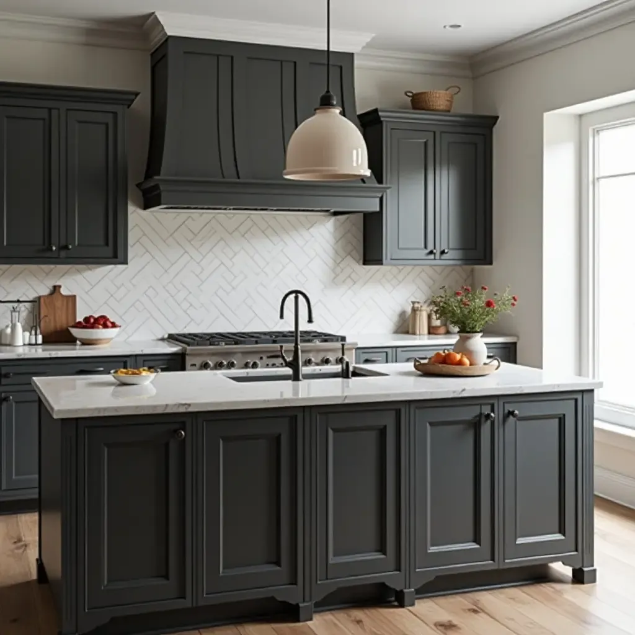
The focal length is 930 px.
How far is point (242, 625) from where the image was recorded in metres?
3.68

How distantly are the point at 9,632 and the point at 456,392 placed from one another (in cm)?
199

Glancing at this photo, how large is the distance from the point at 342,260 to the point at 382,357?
0.91 metres

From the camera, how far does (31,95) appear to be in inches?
217

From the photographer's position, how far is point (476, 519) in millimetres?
3959

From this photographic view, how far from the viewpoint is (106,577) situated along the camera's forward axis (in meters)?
3.43

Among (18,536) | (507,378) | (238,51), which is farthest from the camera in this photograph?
(238,51)

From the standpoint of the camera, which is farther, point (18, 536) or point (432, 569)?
point (18, 536)

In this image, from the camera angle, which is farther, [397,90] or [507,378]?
[397,90]

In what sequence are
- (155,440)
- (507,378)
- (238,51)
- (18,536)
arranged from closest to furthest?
(155,440), (507,378), (18,536), (238,51)

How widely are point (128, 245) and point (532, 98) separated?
9.44 ft

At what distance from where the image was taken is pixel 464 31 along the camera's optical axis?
6082mm

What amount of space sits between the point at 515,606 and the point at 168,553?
146 cm

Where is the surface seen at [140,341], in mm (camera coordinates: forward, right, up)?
(6117, -1161, -161)

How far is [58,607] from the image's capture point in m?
3.58

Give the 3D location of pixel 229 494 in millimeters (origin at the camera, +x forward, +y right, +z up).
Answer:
(3594, -341, -682)

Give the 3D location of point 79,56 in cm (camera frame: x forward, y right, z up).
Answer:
(595, -152, 166)

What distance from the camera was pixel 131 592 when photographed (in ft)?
11.3

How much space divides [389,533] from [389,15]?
3314 mm

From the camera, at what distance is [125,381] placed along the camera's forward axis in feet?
12.5

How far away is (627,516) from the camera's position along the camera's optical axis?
5.32 m

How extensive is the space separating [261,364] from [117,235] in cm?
119

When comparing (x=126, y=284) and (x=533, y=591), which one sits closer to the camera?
(x=533, y=591)
